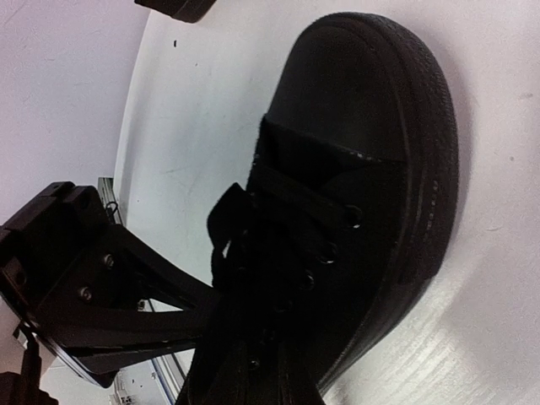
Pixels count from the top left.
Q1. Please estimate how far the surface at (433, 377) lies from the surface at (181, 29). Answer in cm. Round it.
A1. ~41 centimeters

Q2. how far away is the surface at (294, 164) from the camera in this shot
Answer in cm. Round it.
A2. Looks like 10 centimeters.

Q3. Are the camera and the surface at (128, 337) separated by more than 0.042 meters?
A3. yep

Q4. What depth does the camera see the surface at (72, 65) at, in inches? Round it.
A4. The camera is 18 inches from the surface at (72, 65).

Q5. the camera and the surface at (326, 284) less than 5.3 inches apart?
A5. yep

